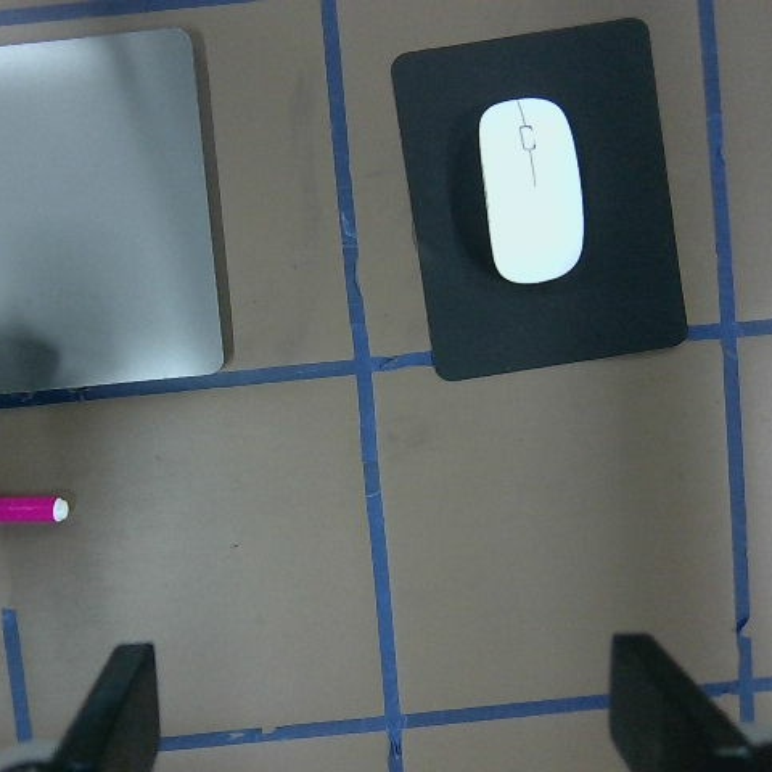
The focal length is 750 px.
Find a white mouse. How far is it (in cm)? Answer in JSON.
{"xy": [529, 153], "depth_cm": 45.3}
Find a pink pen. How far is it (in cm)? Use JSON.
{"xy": [42, 507], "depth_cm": 47.1}
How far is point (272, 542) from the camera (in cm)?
49.2
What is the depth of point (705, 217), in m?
0.48
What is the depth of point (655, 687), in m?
0.12
